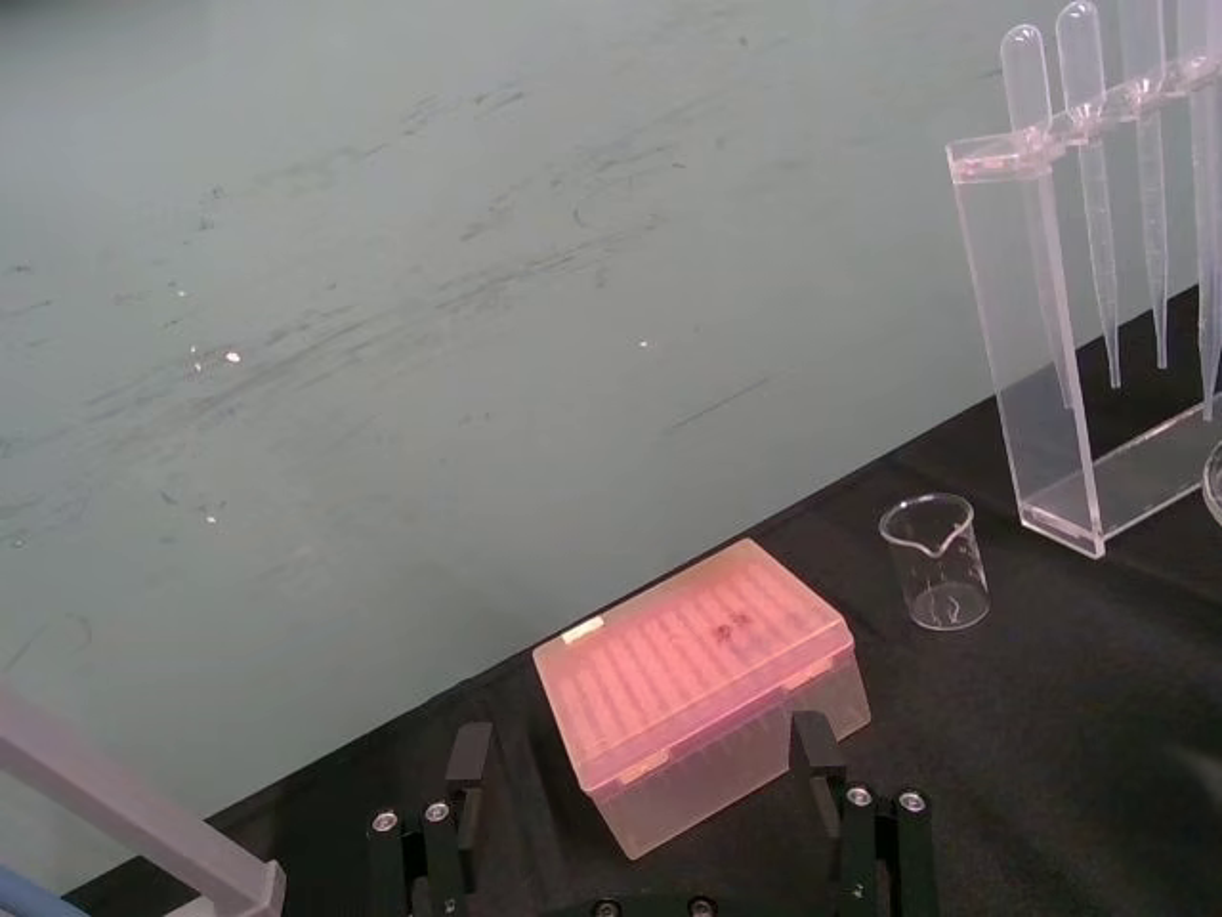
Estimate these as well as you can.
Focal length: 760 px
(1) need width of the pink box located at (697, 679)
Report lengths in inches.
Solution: 4.7 in
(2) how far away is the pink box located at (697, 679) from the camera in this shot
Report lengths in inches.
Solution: 12.0 in
